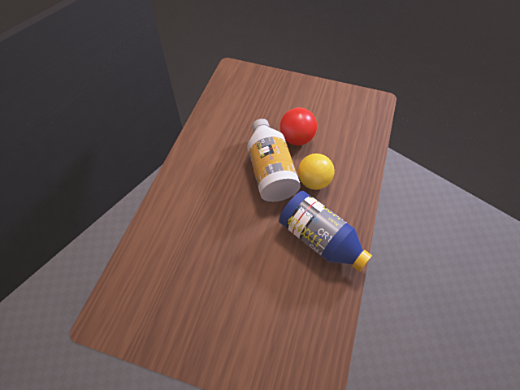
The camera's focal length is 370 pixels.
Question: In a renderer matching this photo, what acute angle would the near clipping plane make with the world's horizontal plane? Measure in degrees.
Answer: 31°

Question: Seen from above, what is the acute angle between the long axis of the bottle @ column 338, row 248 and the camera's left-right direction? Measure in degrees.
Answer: 42°

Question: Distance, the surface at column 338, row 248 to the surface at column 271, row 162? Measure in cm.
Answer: 17 centimeters

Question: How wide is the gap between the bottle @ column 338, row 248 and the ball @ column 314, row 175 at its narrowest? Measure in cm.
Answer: 2 centimeters

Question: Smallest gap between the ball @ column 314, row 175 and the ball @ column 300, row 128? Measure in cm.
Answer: 4 centimeters

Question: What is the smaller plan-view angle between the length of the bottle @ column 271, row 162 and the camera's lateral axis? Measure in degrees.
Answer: 77°

